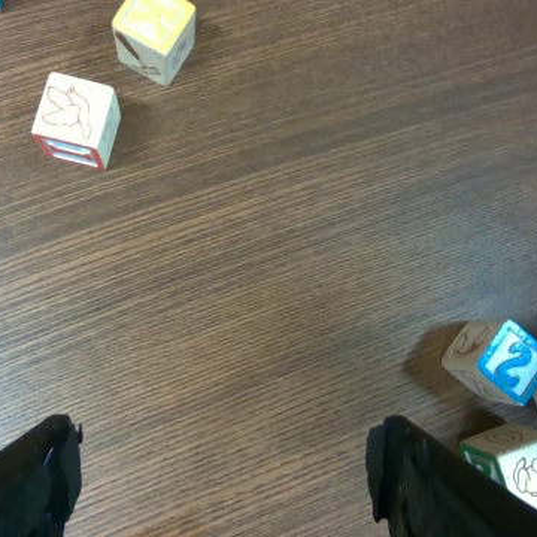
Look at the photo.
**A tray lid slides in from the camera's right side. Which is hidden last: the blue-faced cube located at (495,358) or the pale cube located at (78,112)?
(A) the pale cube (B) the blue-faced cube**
(A) the pale cube

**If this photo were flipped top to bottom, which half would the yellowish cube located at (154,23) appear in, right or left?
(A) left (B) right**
(A) left

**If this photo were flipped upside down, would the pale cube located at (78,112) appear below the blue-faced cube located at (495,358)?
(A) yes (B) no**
(A) yes

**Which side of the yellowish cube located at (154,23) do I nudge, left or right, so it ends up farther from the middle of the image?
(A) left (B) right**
(B) right

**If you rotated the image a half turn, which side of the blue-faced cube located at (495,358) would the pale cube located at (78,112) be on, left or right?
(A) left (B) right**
(B) right

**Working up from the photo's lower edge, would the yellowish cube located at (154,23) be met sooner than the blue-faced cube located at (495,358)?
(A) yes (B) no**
(B) no

